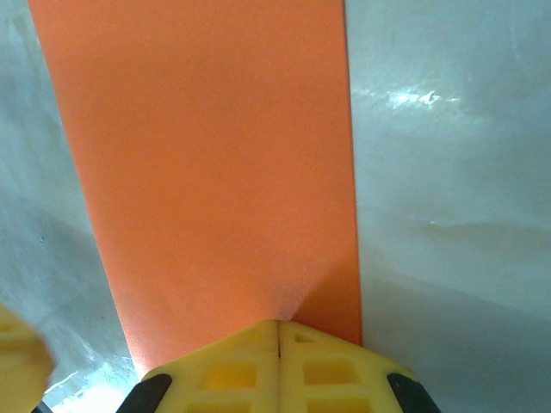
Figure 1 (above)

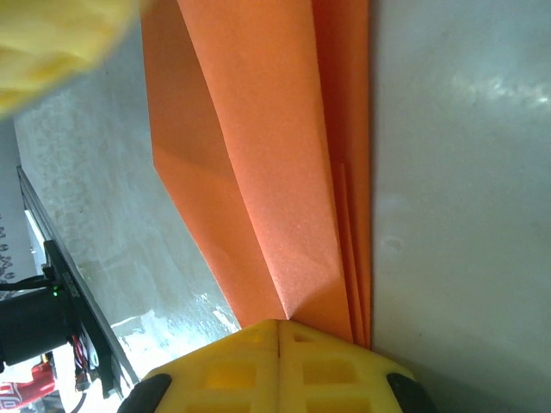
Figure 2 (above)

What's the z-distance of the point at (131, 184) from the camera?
The camera is 16.6 centimetres from the point at (131, 184).

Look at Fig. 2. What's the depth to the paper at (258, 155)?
Approximately 8.0 centimetres.

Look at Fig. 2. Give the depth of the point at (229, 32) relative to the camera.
About 7.4 centimetres.

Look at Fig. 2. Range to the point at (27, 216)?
The camera is 54.1 centimetres from the point at (27, 216).

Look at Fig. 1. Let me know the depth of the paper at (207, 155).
Looks like 9.0 centimetres.

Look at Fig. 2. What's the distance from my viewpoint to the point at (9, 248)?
Looks like 57.2 centimetres.

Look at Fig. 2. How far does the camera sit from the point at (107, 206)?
Estimated at 20.5 centimetres.

